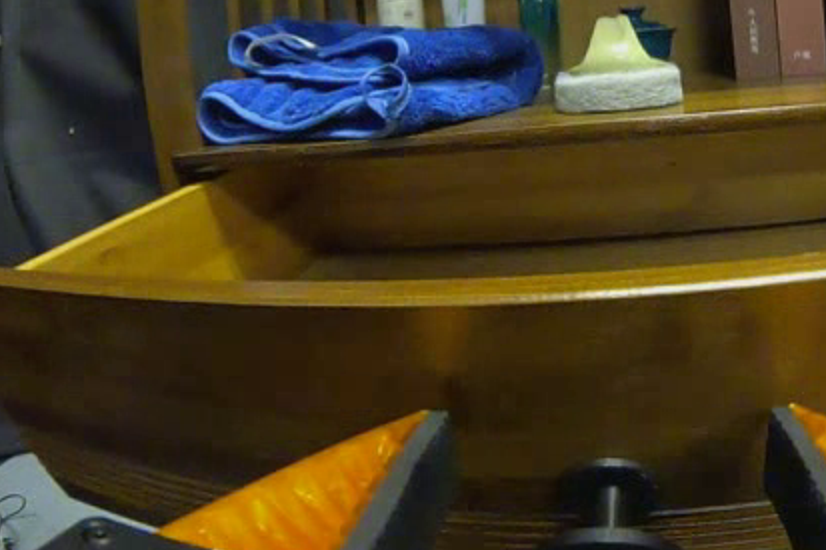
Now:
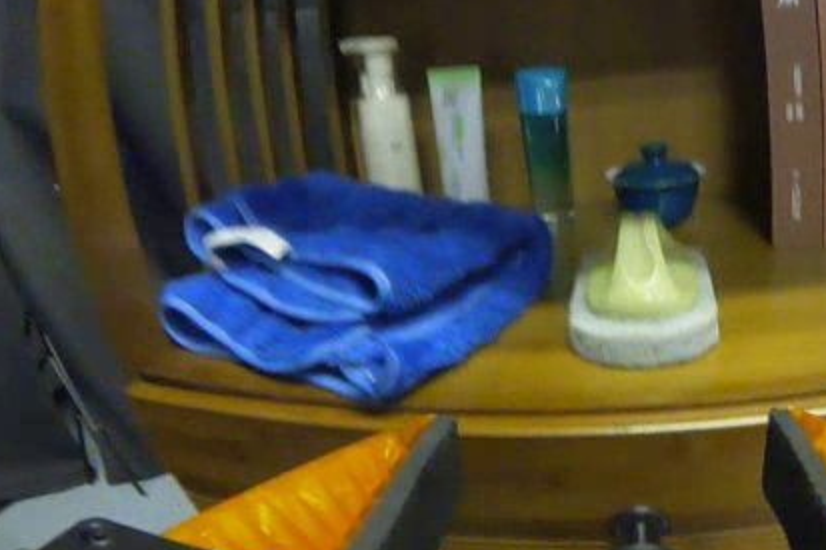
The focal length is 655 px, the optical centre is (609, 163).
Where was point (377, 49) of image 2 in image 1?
out of view
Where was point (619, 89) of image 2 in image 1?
out of view
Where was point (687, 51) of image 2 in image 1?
out of view
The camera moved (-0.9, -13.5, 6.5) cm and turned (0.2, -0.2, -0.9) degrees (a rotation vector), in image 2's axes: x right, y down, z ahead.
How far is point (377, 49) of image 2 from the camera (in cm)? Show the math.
Same point in image 1: out of view, so can't triangulate
Depth by eye: about 48.1 cm
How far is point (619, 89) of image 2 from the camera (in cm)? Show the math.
Same point in image 1: out of view, so can't triangulate
Depth by eye: about 57.6 cm
